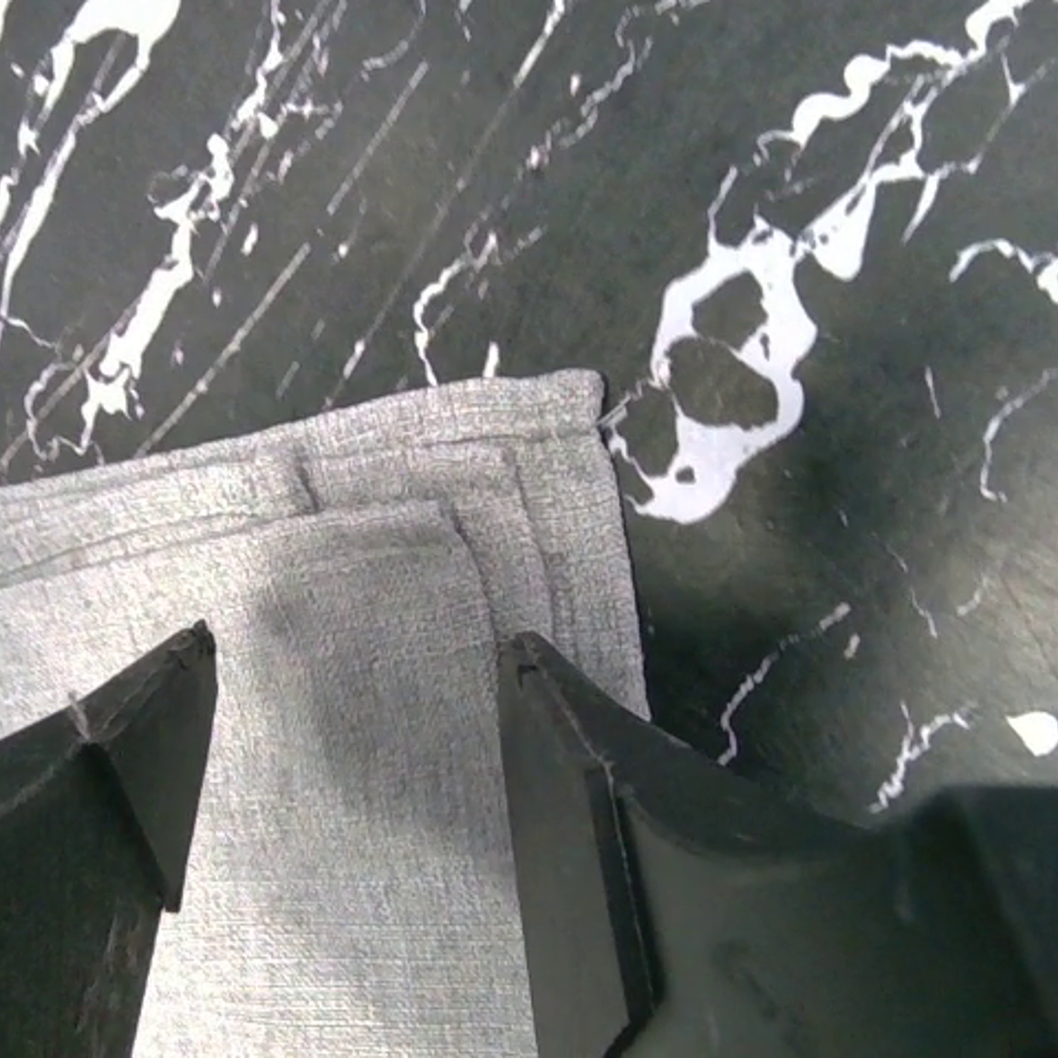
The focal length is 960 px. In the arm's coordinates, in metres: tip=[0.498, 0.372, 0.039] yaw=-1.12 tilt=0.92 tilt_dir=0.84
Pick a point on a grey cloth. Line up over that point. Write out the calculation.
Grey cloth: at (382, 534)
Going straight down, the gripper lands at: (396, 637)
Gap right in the picture ≈ -0.002 m
Gap up in the picture ≈ 0.017 m
Picture right, in the arm's axes = (cos(yaw), sin(yaw)) = (cos(-1.12), sin(-1.12)) = (0.436, -0.900)
Picture up, in the arm's axes = (-sin(yaw), cos(yaw)) = (0.900, 0.436)
Move = gap right × picture right + gap up × picture up = -0.002 × (0.436, -0.900) + 0.017 × (0.900, 0.436) = (0.014, 0.009) m
Target = tip + move = (0.498, 0.372) + (0.014, 0.009) = (0.512, 0.381) m
Length of the move = √(0.014² + 0.009²) = 0.017 m
Lined up before moving (within 0.02 m)? 0.017 < 0.02, so yes
